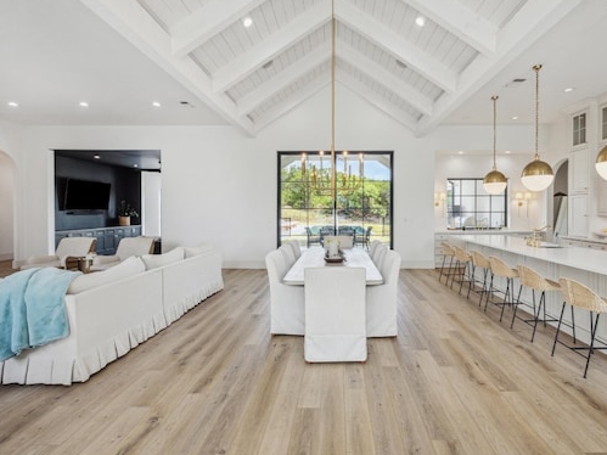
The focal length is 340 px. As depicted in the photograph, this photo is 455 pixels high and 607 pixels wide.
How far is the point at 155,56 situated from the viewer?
12.5 ft

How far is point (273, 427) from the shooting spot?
209 cm

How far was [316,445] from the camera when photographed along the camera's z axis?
191 cm

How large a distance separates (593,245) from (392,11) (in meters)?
4.60

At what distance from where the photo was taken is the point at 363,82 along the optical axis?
22.5 feet

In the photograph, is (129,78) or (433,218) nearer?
(129,78)

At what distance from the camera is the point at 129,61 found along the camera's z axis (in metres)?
4.07

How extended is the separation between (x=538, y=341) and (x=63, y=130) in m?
9.10

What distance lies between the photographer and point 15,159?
24.5ft

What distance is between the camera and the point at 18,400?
2.57 meters

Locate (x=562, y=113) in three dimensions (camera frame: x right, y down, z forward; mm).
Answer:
(4853, -2125, 5864)

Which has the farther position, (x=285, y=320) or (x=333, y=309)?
(x=285, y=320)

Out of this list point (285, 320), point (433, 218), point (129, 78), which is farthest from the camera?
point (433, 218)

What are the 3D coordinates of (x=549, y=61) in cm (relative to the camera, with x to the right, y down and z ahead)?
(282, -190, 359)

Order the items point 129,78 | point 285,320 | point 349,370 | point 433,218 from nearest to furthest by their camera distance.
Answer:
1. point 349,370
2. point 285,320
3. point 129,78
4. point 433,218

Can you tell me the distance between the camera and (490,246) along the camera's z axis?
458cm

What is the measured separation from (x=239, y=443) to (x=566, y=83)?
564 cm

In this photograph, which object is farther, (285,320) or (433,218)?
(433,218)

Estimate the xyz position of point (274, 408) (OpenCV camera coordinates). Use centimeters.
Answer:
(-18, 118, 229)

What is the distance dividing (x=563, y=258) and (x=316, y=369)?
2603 millimetres

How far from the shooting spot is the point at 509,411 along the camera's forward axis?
2.09m

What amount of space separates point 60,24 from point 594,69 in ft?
19.4

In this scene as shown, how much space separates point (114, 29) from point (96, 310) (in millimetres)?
2568
